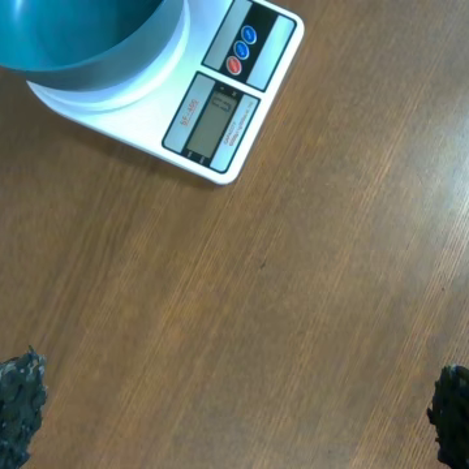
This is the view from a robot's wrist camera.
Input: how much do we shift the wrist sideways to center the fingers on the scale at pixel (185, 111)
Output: About 4.7 cm left, I think.
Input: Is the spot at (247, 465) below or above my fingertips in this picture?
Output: In the picture, the spot at (247, 465) is below the fingertips.
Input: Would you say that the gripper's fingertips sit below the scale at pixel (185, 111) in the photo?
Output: Yes.
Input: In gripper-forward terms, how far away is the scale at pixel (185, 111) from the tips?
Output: Estimated 26.7 cm.
